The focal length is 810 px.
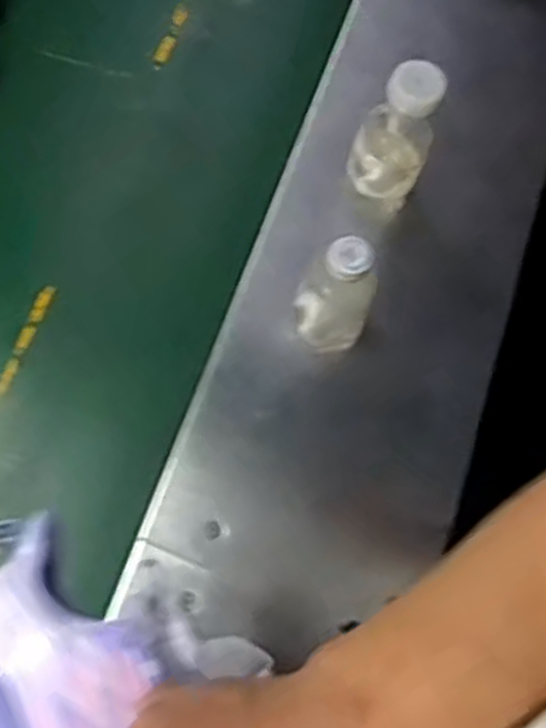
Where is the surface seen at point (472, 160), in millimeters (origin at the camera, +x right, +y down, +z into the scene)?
(191, -197, 782)

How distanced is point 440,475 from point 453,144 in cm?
30.7

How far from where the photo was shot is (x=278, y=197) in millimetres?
777

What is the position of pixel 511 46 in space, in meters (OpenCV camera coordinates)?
(0.254, -0.336, 0.846)

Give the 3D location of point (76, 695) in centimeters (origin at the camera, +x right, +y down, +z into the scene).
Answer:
(-9.0, 14.7, 39.3)

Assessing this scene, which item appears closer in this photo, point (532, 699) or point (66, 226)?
point (532, 699)

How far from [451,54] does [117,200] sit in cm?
37.6

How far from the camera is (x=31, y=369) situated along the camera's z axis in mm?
758

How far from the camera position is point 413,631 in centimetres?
34.9

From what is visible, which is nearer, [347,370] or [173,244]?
[347,370]

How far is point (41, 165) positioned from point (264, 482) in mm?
387

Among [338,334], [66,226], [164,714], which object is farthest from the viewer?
[66,226]

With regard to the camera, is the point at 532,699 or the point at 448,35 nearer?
the point at 532,699

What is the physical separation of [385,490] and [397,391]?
84mm

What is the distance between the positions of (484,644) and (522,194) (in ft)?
1.80

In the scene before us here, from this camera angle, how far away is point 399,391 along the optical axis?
2.441ft

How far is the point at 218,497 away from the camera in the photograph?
2.351 feet

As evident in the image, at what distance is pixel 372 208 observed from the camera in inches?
29.76

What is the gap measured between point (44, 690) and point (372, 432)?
1.345 ft

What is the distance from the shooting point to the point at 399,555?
2.416 feet

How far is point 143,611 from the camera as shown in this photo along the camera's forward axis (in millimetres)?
435

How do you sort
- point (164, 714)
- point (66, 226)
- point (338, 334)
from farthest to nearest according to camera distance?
1. point (66, 226)
2. point (338, 334)
3. point (164, 714)

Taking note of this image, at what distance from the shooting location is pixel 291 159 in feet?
2.60
